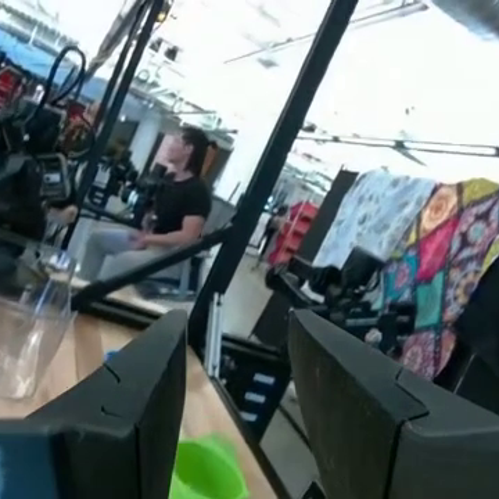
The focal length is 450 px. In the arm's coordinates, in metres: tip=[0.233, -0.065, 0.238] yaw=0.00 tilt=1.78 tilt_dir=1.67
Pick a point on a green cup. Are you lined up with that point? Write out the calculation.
Green cup: at (208, 478)
Where the gripper would land, going straight down: below the picture
Error right in the picture ≈ 0.087 m
Error up in the picture ≈ 0.308 m
Picture right, in the arm's axes = (cos(yaw), sin(yaw)) = (cos(0.00), sin(0.00)) = (1.000, 0.000)
Picture up, in the arm's axes = (-sin(yaw), cos(yaw)) = (0.000, 1.000)
Move = error right × picture right + error up × picture up = 0.087 × (1.000, 0.000) + 0.308 × (0.000, 1.000) = (0.087, 0.308) m
New position = tip + move = (0.233, -0.065) + (0.087, 0.308) = (0.320, 0.243) m
Length of the move = √(0.087² + 0.308²) = 0.320 m
Lined up (within 0.02 m)? 0.320 ≥ 0.02, so no
